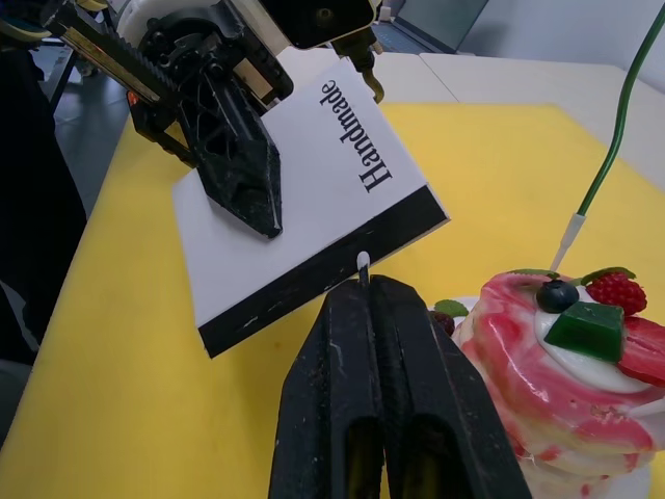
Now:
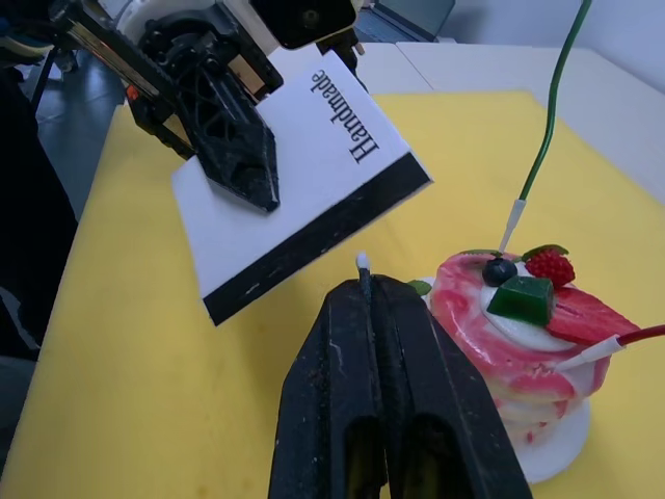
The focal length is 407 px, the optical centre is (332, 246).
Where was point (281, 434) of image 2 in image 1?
on the gripper
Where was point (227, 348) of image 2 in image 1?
[227, 378]
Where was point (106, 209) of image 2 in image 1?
[106, 214]
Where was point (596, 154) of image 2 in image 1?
[632, 174]
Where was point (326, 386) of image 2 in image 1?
on the gripper
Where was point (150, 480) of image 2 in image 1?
out of view
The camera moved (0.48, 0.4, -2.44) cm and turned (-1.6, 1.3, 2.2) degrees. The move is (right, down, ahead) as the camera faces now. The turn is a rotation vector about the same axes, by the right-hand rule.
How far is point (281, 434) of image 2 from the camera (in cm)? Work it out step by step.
In image 1: it moves with the camera, so can't triangulate
Estimated depth: about 5.8 cm
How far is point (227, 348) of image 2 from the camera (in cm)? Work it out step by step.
In image 1: (227, 378)
Lens distortion: small
Corrected for the turn = (227, 378) rotated by (1.6, -1.3, -2.2) degrees = (223, 370)
Disparity in y = 370 - 348 = 22 px
Pixels from centre = 370 - 246 = 124 px
Depth = (focal length * move down - pixels from centre * move ahead) / disparity = (407 * 0.4 - 124 * (-2.44)) / 22 = (162.8 - (-302.56)) / 22 = 465.36 / 22 = 21.2 cm
